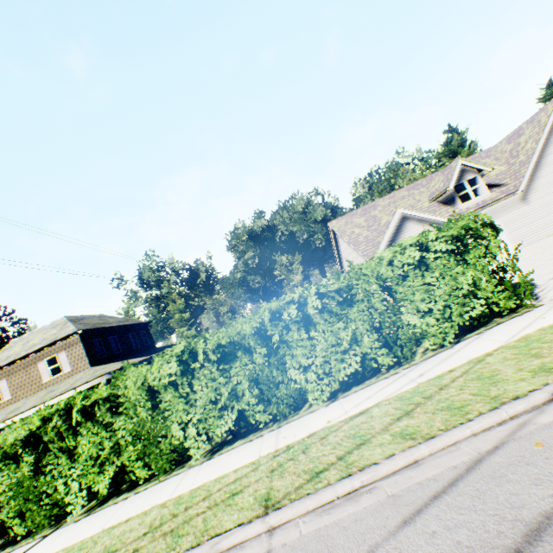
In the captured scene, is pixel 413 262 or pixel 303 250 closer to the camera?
pixel 413 262

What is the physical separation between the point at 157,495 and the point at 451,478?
666 cm

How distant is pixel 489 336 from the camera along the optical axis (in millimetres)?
6992

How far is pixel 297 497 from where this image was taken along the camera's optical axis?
4441 millimetres

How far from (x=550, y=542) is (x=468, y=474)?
107 cm

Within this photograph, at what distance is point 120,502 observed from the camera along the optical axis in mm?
7371

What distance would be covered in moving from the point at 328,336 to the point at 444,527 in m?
4.76

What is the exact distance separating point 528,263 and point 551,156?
34.7 ft

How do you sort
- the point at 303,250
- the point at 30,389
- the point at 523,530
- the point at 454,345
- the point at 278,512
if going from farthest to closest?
the point at 303,250, the point at 30,389, the point at 454,345, the point at 278,512, the point at 523,530

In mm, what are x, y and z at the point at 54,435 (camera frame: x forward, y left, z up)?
(8375, 6713, -4803)

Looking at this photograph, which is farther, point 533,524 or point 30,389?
point 30,389

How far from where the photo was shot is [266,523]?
13.9 feet

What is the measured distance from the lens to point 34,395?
66.8 feet

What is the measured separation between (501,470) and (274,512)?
3.24 m

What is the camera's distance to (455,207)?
731 inches

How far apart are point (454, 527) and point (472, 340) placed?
17.6 feet

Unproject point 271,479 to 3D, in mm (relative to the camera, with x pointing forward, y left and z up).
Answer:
(5227, 90, -3846)

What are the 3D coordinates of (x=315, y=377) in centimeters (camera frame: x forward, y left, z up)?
(772, -110, -281)

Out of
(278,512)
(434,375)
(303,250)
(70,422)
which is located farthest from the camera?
(303,250)

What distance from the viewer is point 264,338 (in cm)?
809

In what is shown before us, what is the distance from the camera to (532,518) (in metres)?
2.76

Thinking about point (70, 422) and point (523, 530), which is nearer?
point (523, 530)

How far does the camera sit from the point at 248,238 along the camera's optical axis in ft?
179
